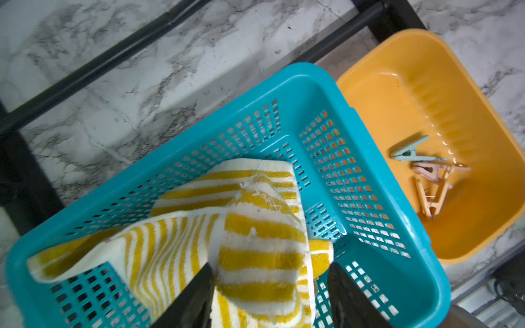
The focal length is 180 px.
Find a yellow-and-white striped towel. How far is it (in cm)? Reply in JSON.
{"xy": [205, 208], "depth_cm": 18.3}
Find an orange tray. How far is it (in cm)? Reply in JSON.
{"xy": [413, 92], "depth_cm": 26.2}
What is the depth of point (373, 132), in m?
0.267
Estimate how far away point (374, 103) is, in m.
0.267
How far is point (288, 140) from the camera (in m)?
0.251
